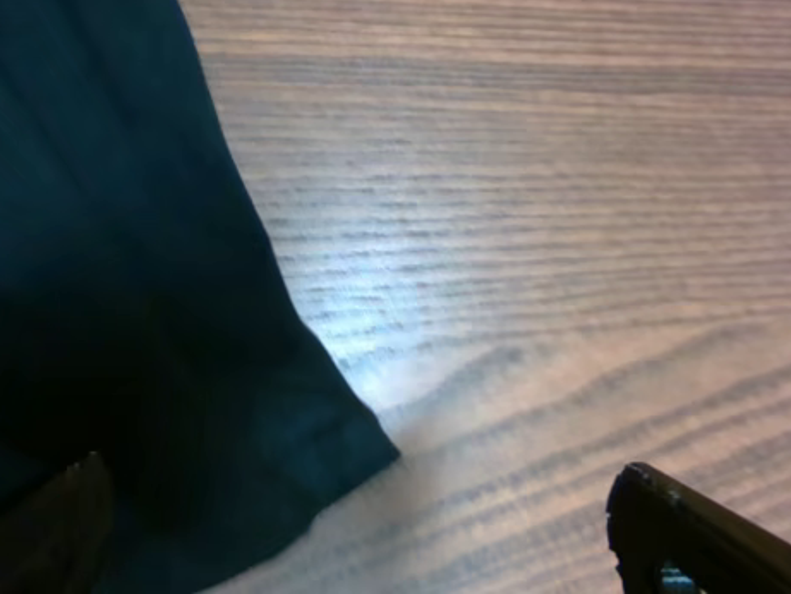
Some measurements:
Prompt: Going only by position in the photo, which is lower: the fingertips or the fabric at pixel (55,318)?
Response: The fingertips.

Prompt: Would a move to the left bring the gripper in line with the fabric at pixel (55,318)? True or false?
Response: True.

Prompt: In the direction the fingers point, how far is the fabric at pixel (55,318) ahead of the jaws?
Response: 5.1 centimetres.

